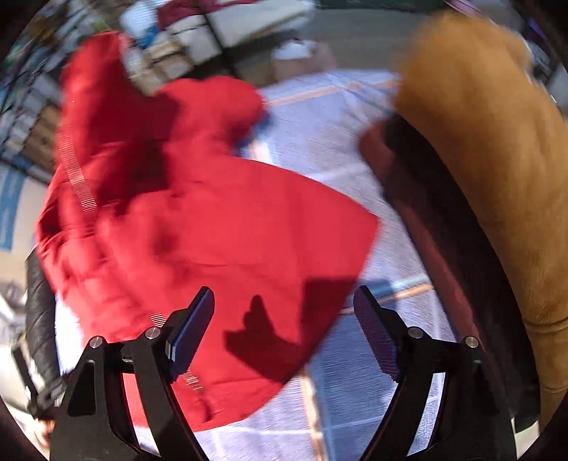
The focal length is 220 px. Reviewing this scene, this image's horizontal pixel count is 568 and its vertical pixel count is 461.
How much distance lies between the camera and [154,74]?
2.724ft

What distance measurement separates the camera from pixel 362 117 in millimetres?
251

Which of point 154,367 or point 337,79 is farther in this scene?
point 337,79

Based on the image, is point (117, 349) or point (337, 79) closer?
point (117, 349)

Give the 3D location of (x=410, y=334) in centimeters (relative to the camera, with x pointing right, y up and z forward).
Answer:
(4.9, -4.0, 6.7)

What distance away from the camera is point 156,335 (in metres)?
0.07

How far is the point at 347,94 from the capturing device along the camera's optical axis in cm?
26.7

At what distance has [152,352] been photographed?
59mm

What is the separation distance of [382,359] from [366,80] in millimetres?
356

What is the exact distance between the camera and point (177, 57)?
795 mm

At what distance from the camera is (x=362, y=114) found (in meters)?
0.25

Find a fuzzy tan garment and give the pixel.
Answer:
(497, 159)

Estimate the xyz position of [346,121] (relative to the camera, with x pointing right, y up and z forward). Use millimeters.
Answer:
(85, 143, 256)

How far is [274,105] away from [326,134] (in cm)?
10.4

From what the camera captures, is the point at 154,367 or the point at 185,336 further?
the point at 185,336

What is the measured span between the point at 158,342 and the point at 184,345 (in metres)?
0.01

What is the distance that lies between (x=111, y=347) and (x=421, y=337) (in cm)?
12.5

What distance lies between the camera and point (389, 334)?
0.07 m
